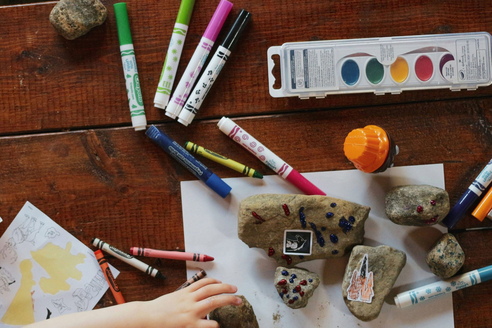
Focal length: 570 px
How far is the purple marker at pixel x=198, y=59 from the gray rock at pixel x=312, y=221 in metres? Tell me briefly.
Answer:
approx 0.203 m
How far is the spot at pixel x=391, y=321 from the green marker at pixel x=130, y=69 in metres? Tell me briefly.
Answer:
approx 0.379 m
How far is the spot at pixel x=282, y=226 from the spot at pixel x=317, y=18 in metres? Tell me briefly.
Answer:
approx 0.219 m
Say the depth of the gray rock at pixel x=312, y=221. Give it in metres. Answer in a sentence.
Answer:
I'd estimate 0.580 m.
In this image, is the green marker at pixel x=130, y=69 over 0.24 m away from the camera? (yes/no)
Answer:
yes
